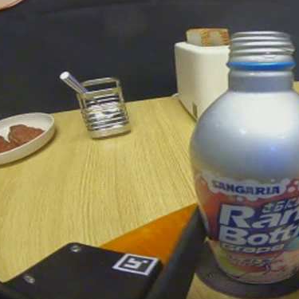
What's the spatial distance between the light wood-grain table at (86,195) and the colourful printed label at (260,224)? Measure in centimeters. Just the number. 20.6
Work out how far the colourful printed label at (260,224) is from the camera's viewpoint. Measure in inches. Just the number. 3.7
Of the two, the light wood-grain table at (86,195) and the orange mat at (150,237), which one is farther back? light wood-grain table
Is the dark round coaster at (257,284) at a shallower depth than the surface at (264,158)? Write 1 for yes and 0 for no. 0
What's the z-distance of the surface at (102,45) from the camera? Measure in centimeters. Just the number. 52.0
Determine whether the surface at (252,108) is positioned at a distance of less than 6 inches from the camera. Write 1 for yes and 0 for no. 1
